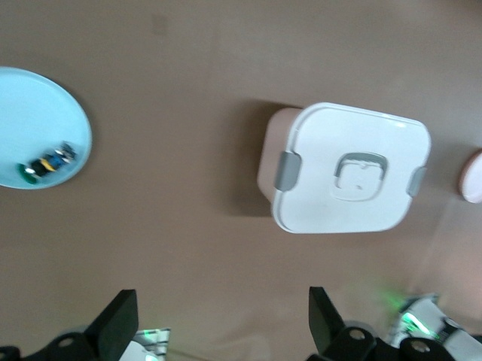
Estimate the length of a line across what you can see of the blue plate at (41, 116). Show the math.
True span ≈ 17.3 cm
Opposite edges: (45, 78), (45, 187)
Span in pixels = 187 - 78 = 109 px
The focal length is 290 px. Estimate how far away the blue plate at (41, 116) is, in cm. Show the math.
Distance from the camera = focal length · true span / span in pixels = 290 · 17.3 / 109 = 46.0 cm
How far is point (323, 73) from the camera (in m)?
0.614
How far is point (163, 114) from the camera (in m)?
0.527
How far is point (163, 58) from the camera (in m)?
0.495
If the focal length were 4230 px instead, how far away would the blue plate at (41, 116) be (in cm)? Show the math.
Distance from the camera = focal length · true span / span in pixels = 4230 · 17.3 / 109 = 671.4 cm
